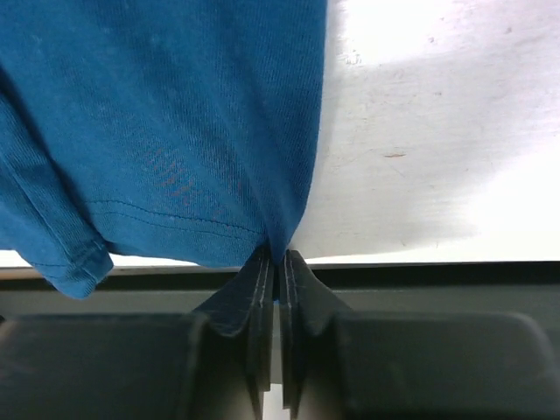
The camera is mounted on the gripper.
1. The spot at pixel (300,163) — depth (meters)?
0.112 m, roughly.
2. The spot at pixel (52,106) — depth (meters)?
0.116 m, roughly.
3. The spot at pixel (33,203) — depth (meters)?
0.134 m, roughly.
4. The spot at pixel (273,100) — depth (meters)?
0.099 m, roughly.
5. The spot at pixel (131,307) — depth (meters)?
0.225 m, roughly.
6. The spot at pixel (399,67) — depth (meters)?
0.089 m, roughly.
